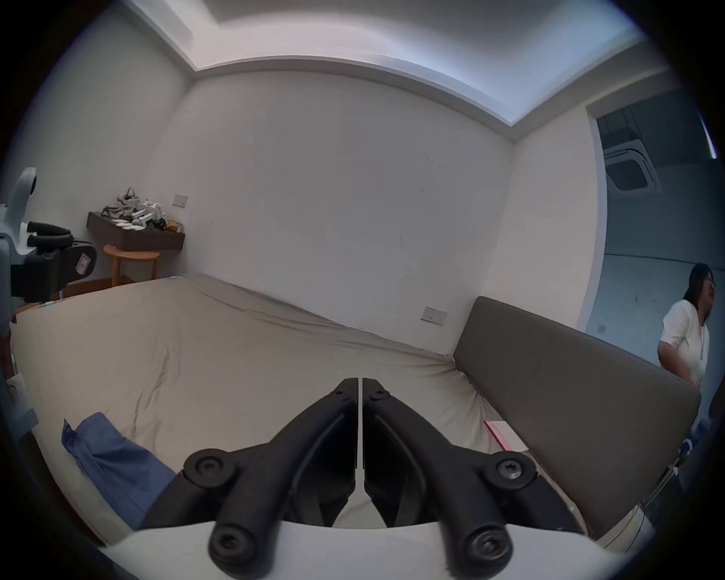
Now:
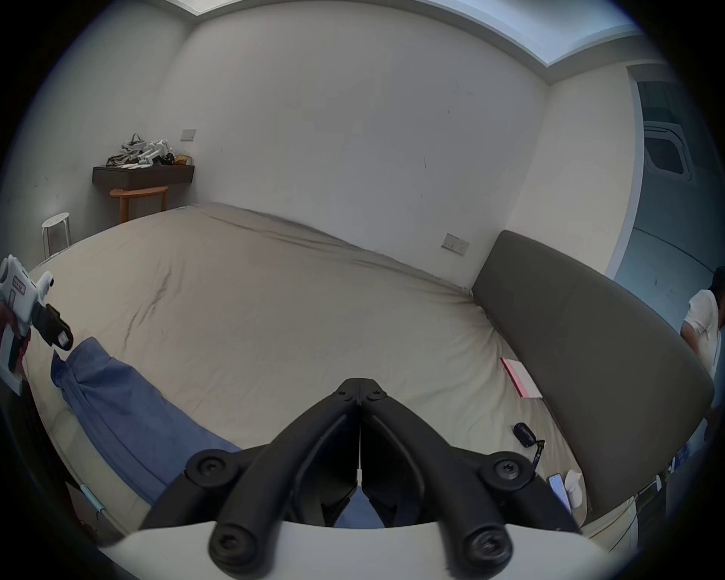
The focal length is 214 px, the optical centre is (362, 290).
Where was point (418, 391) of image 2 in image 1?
hidden
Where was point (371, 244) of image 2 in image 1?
[354, 321]
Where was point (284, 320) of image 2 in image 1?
[280, 409]
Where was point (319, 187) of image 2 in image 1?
[304, 268]
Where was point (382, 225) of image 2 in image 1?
[364, 303]
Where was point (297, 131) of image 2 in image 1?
[283, 211]
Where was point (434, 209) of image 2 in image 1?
[412, 285]
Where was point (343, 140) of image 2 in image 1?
[326, 222]
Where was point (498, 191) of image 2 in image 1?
[471, 260]
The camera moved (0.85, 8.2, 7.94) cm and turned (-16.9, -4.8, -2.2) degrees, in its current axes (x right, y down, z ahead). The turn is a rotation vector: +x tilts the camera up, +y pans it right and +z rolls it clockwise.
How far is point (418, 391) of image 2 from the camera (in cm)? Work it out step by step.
Same point in image 1: hidden, so can't triangulate
Estimated depth ≈ 46.9 cm
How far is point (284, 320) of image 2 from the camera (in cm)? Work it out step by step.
Same point in image 1: (280, 409)
Lens distortion: too large to triangulate
Estimated depth ≈ 52.9 cm
